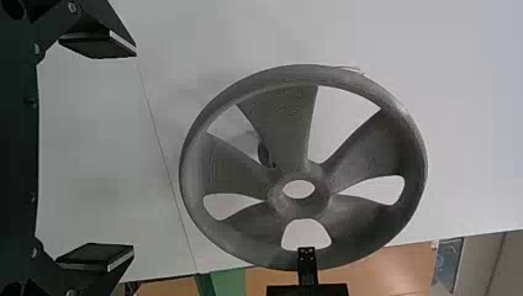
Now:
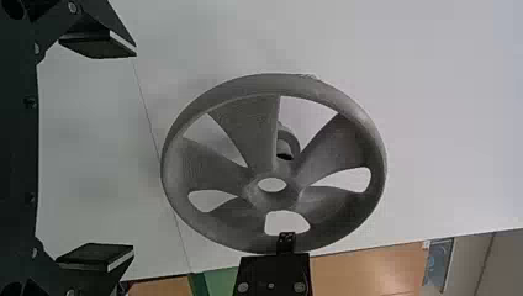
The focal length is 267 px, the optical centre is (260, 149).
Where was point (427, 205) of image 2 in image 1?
[437, 204]
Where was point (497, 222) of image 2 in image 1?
[511, 221]
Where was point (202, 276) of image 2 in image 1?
[209, 277]
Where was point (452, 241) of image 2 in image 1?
[461, 240]
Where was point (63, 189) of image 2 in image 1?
[69, 190]
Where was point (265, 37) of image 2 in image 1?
[270, 34]
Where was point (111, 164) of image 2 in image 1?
[116, 165]
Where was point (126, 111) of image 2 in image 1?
[130, 111]
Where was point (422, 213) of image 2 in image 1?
[432, 213]
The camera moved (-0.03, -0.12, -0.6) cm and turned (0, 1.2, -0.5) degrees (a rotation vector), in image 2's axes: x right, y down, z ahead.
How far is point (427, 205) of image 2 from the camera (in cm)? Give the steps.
Same point in image 1: (437, 204)
Lens distortion: small
With the camera's turn undone = (437, 204) rotated by (0, -1.2, 0.5) degrees = (429, 205)
Parallax in x = 429 − 427 = 2 px, too small to triangulate
Estimated depth ≈ 54.0 cm
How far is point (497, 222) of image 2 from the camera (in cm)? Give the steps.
Same point in image 1: (511, 221)
Lens distortion: small
With the camera's turn undone = (511, 221) rotated by (0, -1.2, 0.5) degrees = (500, 222)
Parallax in x = 500 − 497 = 3 px, too small to triangulate
Estimated depth ≈ 57.4 cm
